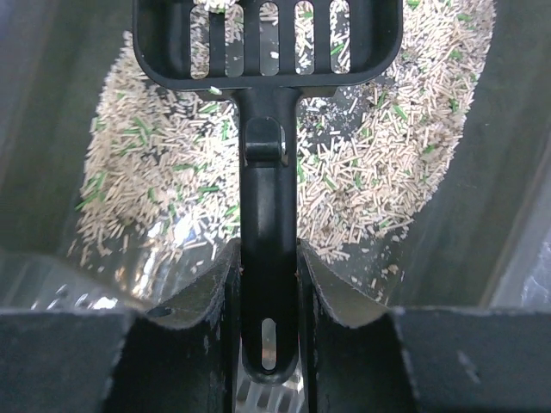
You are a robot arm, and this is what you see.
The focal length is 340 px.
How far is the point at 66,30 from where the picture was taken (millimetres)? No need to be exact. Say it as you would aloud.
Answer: One hundred sixty millimetres.
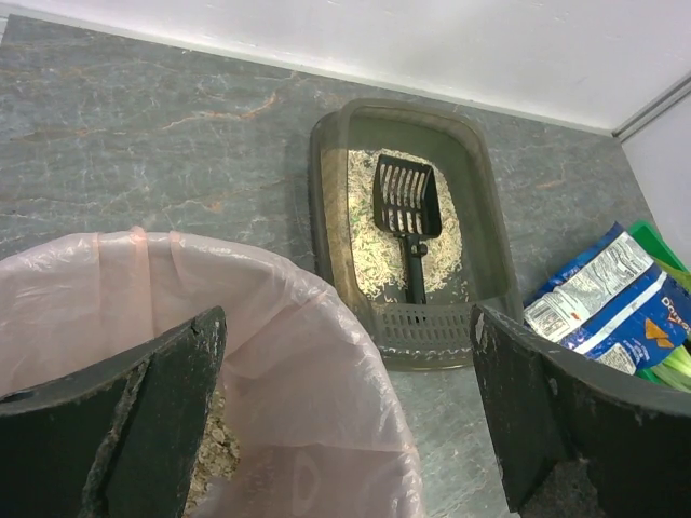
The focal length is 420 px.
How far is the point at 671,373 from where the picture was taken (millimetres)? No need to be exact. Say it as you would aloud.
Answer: Five hundred seventy-six millimetres.
